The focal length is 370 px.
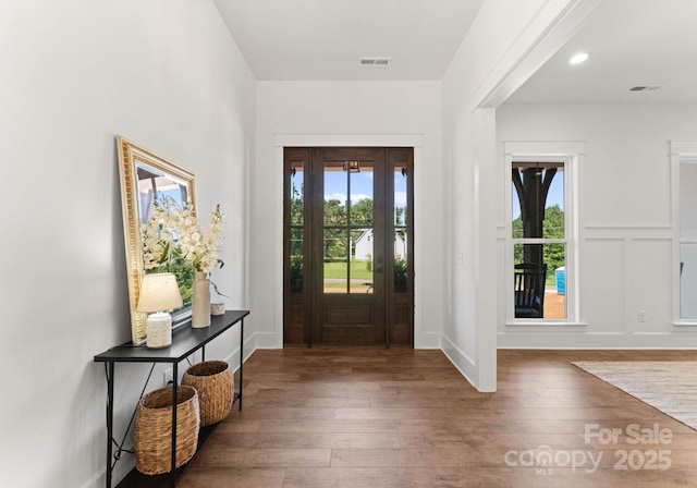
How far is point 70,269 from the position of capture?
151 cm

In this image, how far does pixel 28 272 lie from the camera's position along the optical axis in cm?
132

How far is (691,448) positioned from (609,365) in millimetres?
1640

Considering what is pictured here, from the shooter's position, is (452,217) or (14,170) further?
(452,217)

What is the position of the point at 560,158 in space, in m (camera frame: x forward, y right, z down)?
(4.51, 2.58, -1.04)

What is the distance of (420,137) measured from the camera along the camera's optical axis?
171 inches

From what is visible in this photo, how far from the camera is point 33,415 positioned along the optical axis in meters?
1.33

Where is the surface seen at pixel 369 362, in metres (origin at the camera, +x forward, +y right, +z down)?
(3.80, 0.22, 1.21)

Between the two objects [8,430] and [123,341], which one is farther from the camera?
[123,341]

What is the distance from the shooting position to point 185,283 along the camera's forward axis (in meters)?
2.36

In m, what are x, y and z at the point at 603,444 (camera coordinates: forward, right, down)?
(2.24, 1.54, 1.21)

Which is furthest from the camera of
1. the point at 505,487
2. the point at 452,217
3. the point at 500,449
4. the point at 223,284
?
the point at 452,217

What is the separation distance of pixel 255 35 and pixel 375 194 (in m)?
2.03

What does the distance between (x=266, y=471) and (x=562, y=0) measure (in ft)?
9.18

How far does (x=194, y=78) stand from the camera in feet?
8.68

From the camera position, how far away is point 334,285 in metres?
4.43

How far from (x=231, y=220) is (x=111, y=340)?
6.22 ft

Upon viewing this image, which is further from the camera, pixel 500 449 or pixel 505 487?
pixel 500 449

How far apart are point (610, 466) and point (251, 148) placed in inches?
157

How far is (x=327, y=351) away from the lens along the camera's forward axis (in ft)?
13.7

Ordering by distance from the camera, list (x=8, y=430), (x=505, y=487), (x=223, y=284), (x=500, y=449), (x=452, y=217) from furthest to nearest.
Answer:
(x=452, y=217) > (x=223, y=284) > (x=500, y=449) > (x=505, y=487) > (x=8, y=430)

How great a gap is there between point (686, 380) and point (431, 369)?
223 centimetres

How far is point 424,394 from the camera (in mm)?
2965
